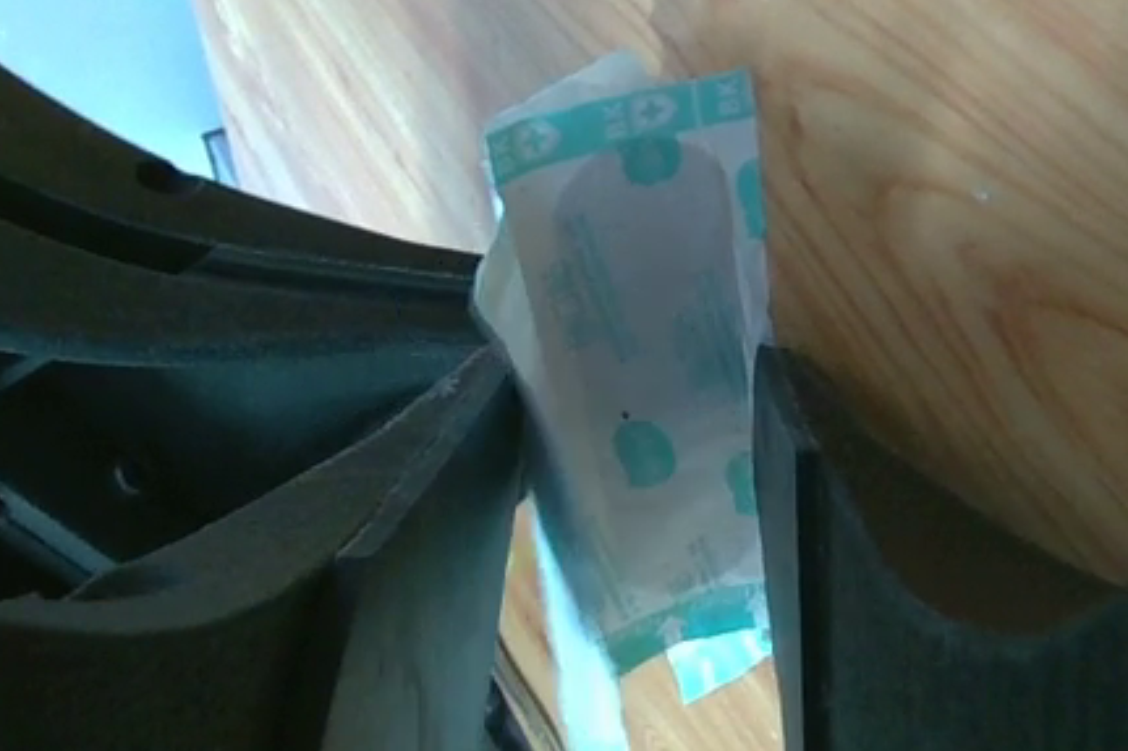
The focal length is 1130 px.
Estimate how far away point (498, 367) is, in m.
0.13
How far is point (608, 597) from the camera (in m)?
0.15
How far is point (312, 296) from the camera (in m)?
0.16
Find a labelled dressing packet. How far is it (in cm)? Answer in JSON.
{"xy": [621, 273], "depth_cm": 14.4}
